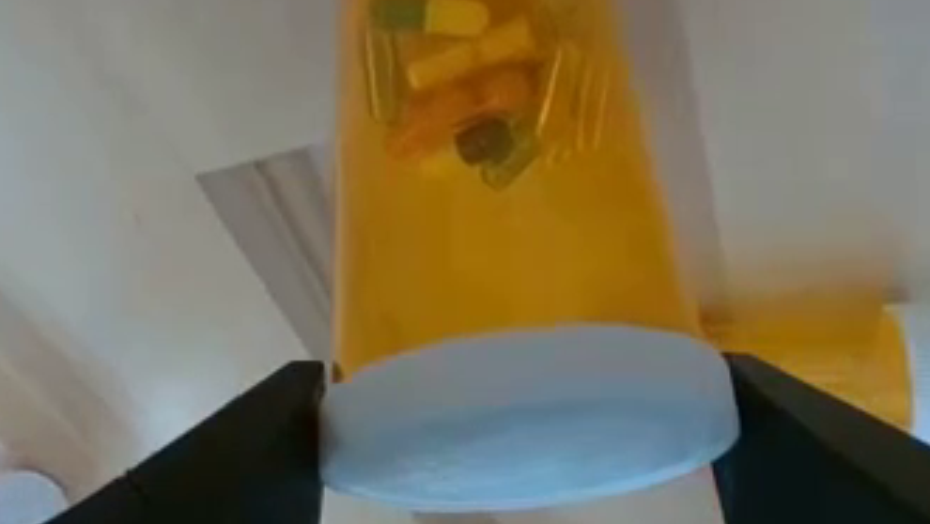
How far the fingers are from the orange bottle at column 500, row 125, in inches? 1.3
